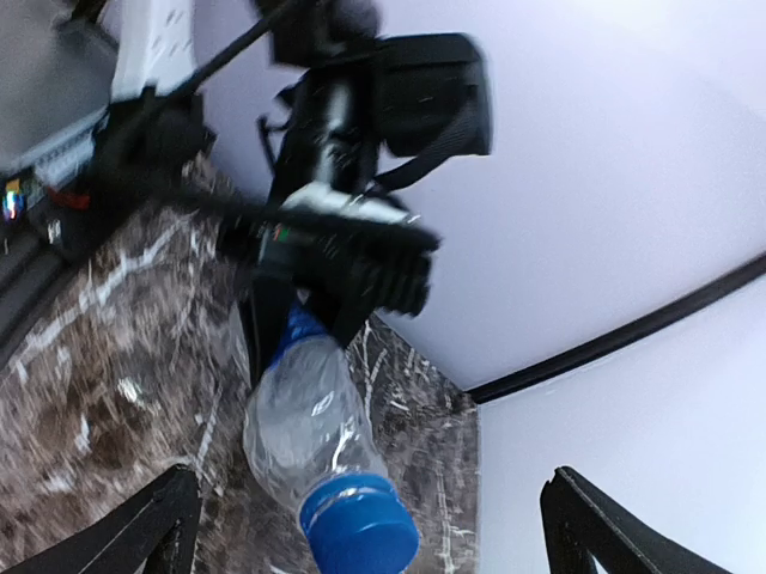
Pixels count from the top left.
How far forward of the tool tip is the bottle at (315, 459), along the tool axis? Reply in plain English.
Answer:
In the pointing direction, the distance still to close between the jaws and the bottle at (315, 459) is 0.021 m.
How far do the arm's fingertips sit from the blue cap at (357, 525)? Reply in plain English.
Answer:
Right now, the blue cap at (357, 525) is 0.009 m from the gripper tips.
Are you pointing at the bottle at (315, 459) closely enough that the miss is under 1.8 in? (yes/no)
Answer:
yes
